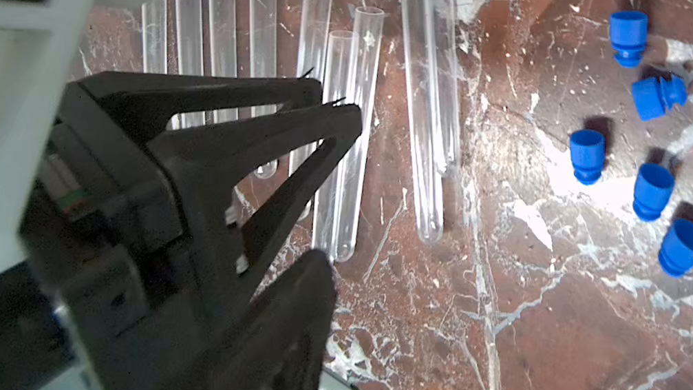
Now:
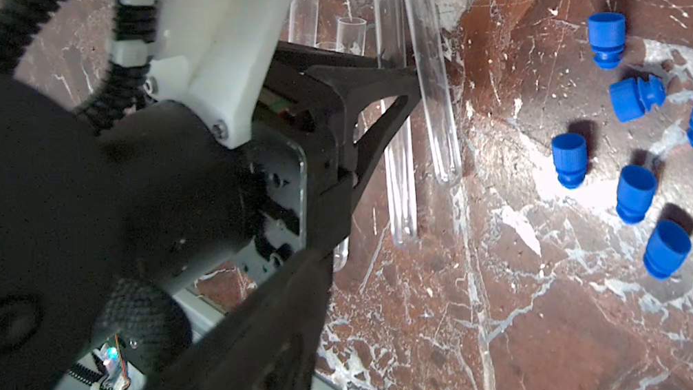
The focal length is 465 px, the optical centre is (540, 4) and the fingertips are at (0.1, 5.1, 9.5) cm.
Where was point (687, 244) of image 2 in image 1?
out of view
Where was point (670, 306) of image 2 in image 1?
[682, 303]
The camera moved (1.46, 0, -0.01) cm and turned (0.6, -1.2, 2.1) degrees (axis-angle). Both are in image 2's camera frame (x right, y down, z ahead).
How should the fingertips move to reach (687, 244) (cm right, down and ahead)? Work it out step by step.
Match in image 1: out of view, so can't triangulate
Depth by eye ≈ 19.1 cm
Right of the camera ≈ 6.1 cm
Down from the camera ≈ 9.2 cm
From the fingertips = (right, down, depth) − fingertips = (6.1, 9.2, 19.1) − (0.1, 5.1, 9.5) = (6.0, 4.1, 9.6) cm
If I closed now, would that point be between the fingertips? no
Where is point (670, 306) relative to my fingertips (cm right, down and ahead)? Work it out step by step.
Match in image 1: (682, 303)
Lens distortion: small
Corrected for the turn = (682, 303) rotated by (-0.6, 1.2, -2.1) degrees = (705, 306)
Parallax in x = 705 − 670 = 35 px
Pixels from centre = 705 − 540 = 165 px
Depth = (focal length × move right − pixels from centre × move ahead) ÷ parallax = (465 × 1.46 − 165 × (-0.01)) ÷ 35 = (678.9 − (-1.65)) ÷ 35 = 680.55 ÷ 35 = 19.4 cm
Right of the camera ≈ 5.5 cm
Down from the camera ≈ 11.7 cm
From the fingertips = (right, down, depth) − fingertips = (5.5, 11.7, 19.4) − (0.1, 5.1, 9.5) = (5.4, 6.6, 9.9) cm
If I closed now, would that point be between the fingertips? no
